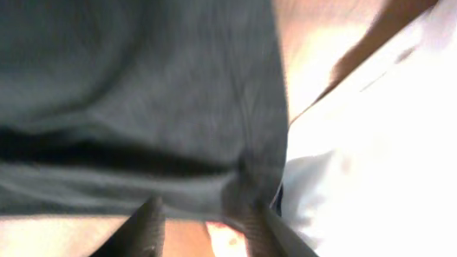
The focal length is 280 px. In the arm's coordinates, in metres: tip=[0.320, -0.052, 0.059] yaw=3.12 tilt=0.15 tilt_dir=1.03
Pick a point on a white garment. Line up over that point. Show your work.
White garment: pixel (382, 204)
Where the gripper would land: (214, 107)
Error right in the picture ≈ 0.095 m
Error up in the picture ≈ -0.046 m
Picture right, in the arm's axes = (cos(yaw), sin(yaw)) = (cos(3.12), sin(3.12)) = (-1.000, 0.022)
Picture up, in the arm's axes = (-sin(yaw), cos(yaw)) = (-0.022, -1.000)
Move = error right · picture right + error up · picture up = 0.095 · (-1.000, 0.022) + (-0.046) · (-0.022, -1.000) = (-0.094, 0.048) m
New position = tip + move = (0.320, -0.052) + (-0.094, 0.048) = (0.226, -0.004) m
Distance to move = √((-0.094)² + 0.048²) = 0.106 m
Lined up before moving (within 0.02 m)? 0.106 ≥ 0.02, so no
